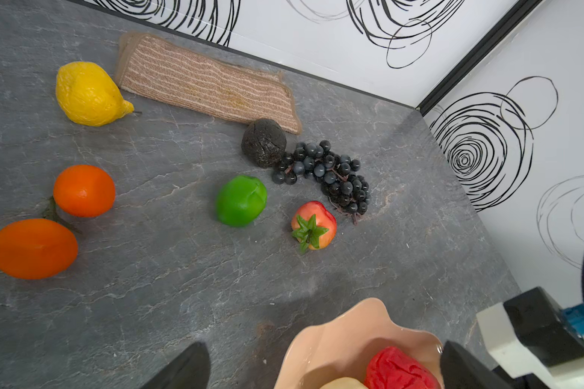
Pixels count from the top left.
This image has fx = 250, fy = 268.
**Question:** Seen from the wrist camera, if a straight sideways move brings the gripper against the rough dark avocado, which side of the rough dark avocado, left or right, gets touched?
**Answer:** right

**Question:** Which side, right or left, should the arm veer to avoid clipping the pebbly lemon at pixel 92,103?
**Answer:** right

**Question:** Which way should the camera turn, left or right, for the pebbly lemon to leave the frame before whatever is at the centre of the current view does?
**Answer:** right

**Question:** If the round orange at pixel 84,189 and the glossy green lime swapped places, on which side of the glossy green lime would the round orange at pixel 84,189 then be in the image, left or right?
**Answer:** right

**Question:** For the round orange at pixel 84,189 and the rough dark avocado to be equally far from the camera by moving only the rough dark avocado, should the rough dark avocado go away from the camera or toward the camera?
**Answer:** toward the camera

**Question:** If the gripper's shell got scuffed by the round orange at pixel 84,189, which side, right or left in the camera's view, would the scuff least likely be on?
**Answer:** right

